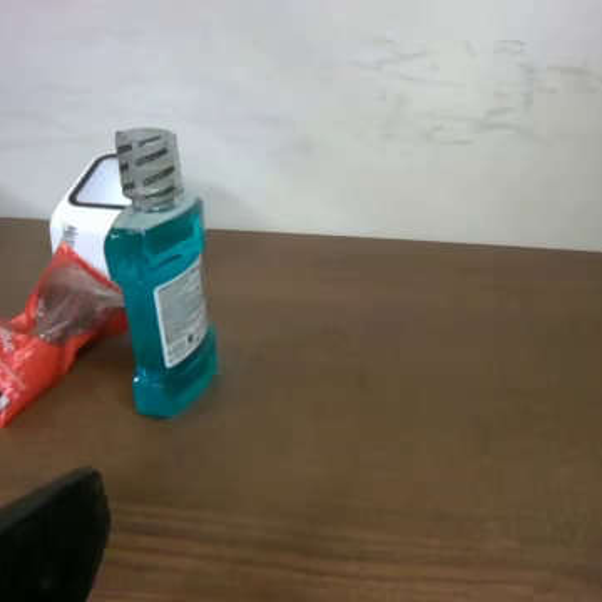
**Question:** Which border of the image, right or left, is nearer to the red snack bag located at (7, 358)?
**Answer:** Left

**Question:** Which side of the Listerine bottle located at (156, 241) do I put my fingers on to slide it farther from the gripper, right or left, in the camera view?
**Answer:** Right

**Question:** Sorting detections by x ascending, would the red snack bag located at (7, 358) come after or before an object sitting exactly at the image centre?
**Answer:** Before

